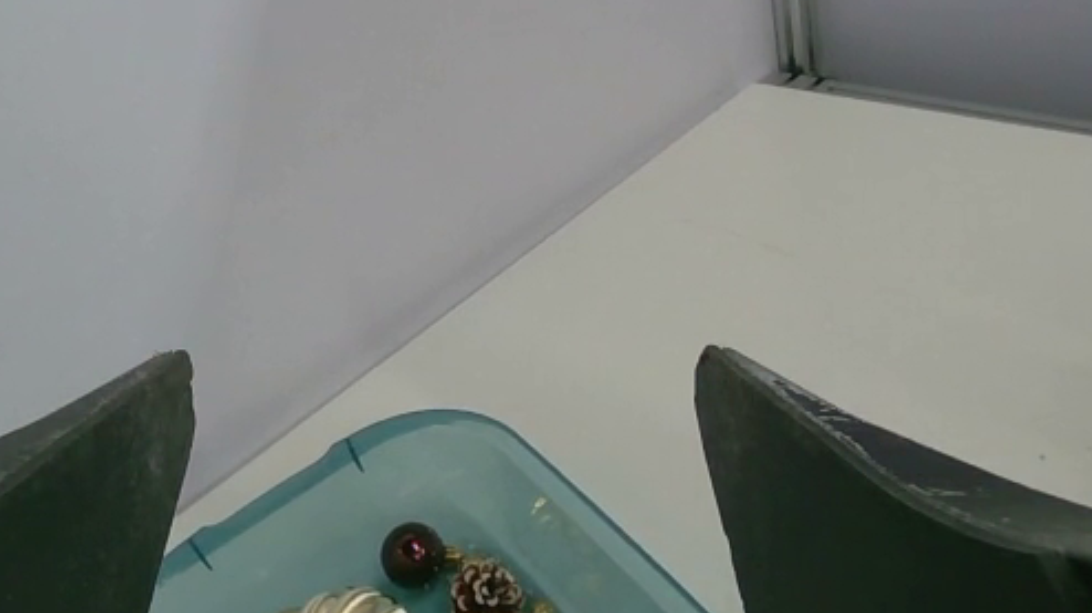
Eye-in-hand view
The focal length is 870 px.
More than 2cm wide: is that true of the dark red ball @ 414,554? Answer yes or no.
Yes
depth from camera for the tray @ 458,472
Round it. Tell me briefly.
I'd estimate 49cm.
